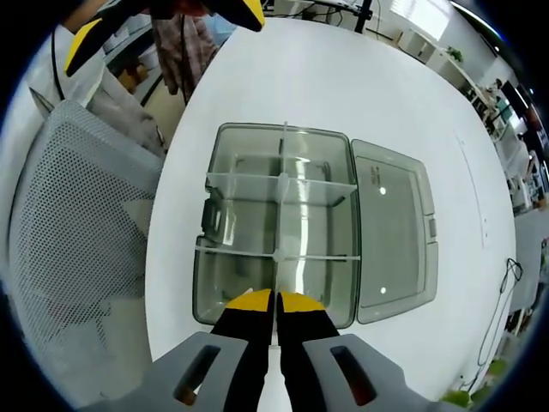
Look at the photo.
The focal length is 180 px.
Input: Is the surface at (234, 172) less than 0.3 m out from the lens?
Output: Yes.
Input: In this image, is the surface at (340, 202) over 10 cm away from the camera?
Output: Yes.
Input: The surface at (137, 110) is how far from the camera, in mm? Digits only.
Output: 229
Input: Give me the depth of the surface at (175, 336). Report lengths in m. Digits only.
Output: 0.131
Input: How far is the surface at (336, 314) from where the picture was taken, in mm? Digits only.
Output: 115
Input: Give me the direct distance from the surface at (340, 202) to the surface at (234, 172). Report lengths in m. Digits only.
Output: 0.106
